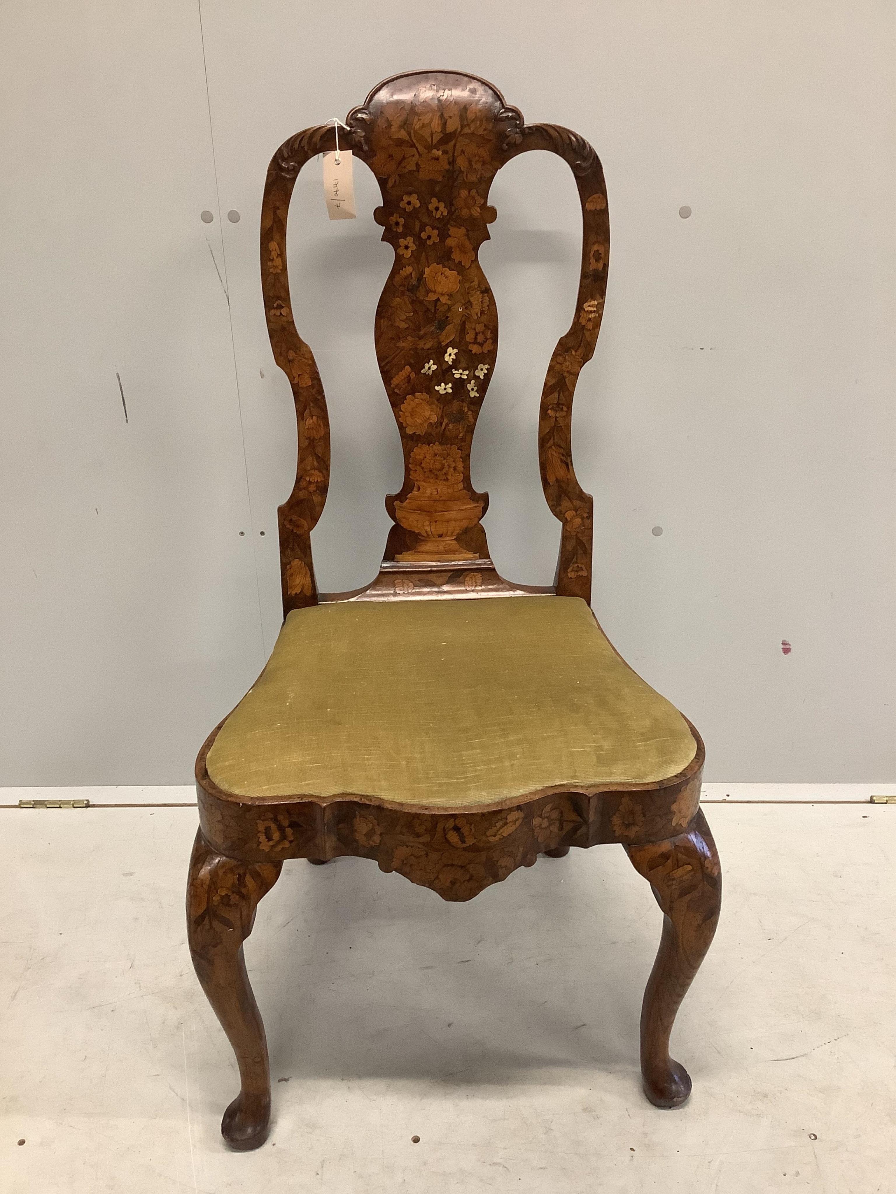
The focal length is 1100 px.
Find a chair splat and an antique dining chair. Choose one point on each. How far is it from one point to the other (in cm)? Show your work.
Chair splat: pixel (434, 333), depth ~ 136.7 cm
Antique dining chair: pixel (446, 639), depth ~ 126.4 cm
Offset across the image ~ 37.5 cm
Depth offset = 136.7 - 126.4 = 10.3 cm
Straight-line distance = sqrt(offset across the image**2 + depth offset**2) = sqrt(37.5**2 + 10.3**2) = 38.9 cm
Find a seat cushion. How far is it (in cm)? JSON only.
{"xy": [447, 707], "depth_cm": 111.7}
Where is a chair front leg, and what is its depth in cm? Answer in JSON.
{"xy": [229, 978], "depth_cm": 111.5}
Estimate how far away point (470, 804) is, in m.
1.017
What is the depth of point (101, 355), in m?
1.565
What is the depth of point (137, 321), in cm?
154.6
